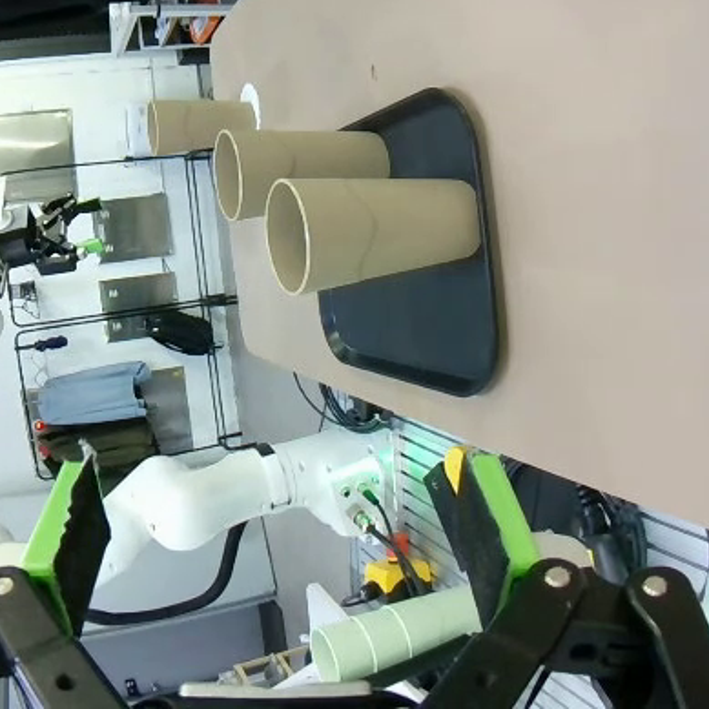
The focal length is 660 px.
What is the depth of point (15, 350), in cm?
407.5
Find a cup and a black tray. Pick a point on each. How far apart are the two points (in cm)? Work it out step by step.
Cup: at (252, 161), depth: about 57.0 cm
Black tray: at (418, 327), depth: about 62.4 cm
Gap in the image plane: about 21.6 cm
Depth gap = 62.4 - 57.0 = 5.4 cm
Straight-line distance = sqrt(gap in the image plane^2 + depth gap^2) = sqrt(21.6^2 + 5.4^2) = 22.3 cm
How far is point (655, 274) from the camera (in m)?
0.35
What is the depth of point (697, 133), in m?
0.31
